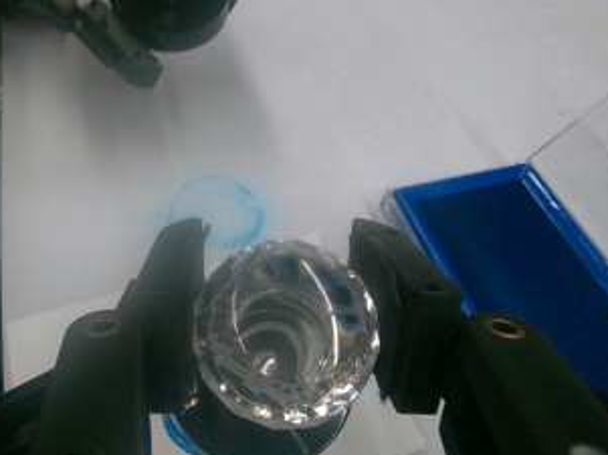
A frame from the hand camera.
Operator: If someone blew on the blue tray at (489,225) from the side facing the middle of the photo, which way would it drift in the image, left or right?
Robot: right
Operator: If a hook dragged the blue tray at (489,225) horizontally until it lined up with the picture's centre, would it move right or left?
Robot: left
